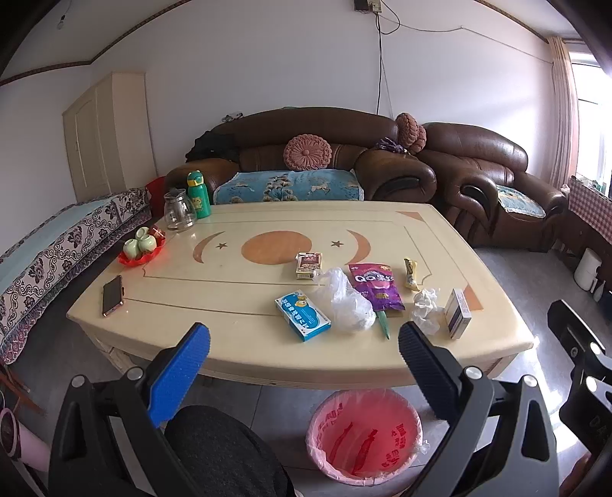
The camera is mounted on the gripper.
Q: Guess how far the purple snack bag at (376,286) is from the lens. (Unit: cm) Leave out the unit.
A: 48.6
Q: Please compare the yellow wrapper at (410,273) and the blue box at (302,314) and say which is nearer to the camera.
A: blue box
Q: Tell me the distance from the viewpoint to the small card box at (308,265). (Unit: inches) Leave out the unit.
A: 22.6
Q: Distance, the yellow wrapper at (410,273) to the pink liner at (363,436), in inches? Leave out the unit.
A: 21.1
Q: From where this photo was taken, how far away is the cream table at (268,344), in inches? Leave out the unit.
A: 16.0
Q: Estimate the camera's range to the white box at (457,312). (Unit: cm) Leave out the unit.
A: 36.6
